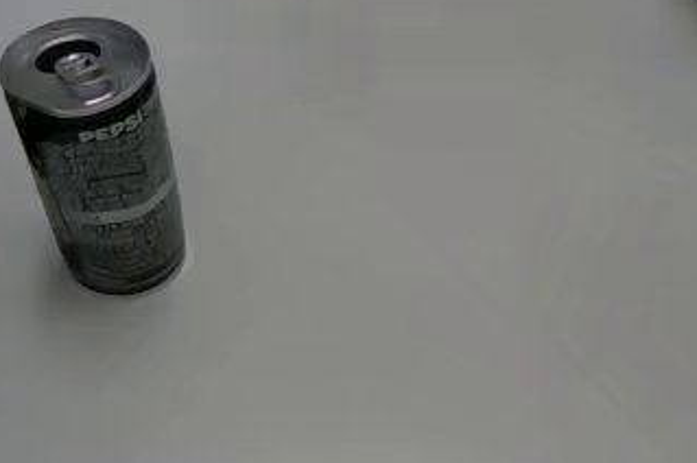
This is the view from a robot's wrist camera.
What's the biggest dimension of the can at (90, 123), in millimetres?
107 mm end to end.

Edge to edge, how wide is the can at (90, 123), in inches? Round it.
About 2 in across.

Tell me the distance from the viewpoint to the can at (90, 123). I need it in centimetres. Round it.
Roughly 28 cm from the viewpoint.

